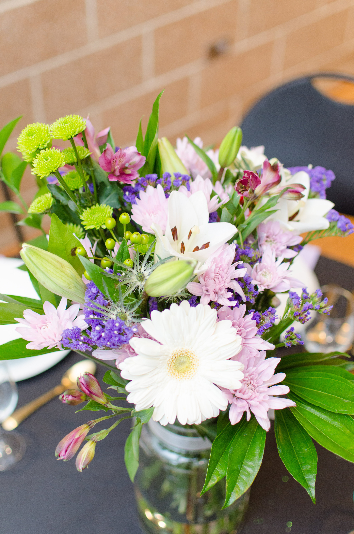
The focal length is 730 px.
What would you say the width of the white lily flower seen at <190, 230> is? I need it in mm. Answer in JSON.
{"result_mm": 73}
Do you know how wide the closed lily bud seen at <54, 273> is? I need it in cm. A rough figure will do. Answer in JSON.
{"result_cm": 3}
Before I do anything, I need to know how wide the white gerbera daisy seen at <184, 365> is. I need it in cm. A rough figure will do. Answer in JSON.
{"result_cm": 10}
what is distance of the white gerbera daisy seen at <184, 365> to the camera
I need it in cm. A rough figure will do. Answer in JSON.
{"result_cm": 60}
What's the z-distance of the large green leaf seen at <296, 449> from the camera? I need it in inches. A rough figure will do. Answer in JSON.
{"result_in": 25}
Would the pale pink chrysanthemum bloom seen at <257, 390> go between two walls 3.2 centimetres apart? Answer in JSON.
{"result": false}
